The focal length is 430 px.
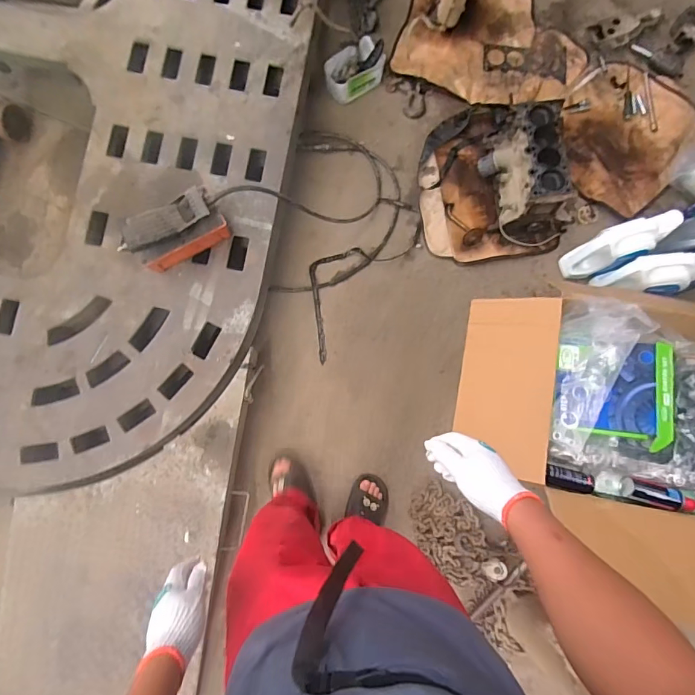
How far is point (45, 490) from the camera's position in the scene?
121.2 centimetres

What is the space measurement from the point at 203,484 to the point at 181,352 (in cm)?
38.3

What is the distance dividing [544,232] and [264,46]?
1096mm

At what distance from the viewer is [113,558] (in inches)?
48.76

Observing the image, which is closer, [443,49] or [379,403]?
[379,403]

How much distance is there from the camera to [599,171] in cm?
158.3

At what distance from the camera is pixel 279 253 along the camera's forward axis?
1384mm

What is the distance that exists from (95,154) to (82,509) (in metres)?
1.019

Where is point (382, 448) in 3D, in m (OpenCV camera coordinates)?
(0.113, 0.323, 1.390)

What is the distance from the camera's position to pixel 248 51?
1350mm

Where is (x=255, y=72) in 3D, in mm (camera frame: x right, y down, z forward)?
(-286, -853, 1349)

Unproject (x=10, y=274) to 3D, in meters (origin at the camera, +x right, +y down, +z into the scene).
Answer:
(-1.070, -0.233, 1.380)

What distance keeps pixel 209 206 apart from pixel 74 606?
3.971ft

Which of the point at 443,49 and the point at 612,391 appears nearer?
the point at 612,391

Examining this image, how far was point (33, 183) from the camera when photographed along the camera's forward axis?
4.688ft

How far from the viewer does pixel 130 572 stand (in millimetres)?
1245

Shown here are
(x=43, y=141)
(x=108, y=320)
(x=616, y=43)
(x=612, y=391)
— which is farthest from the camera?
(x=616, y=43)

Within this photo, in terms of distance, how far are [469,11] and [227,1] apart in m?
0.908

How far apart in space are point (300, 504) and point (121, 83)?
1366 millimetres

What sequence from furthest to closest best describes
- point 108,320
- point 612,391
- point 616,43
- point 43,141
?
point 616,43 → point 43,141 → point 108,320 → point 612,391

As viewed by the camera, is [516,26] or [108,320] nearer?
[108,320]

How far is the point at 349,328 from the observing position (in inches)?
57.65

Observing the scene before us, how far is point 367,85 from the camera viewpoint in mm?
1578
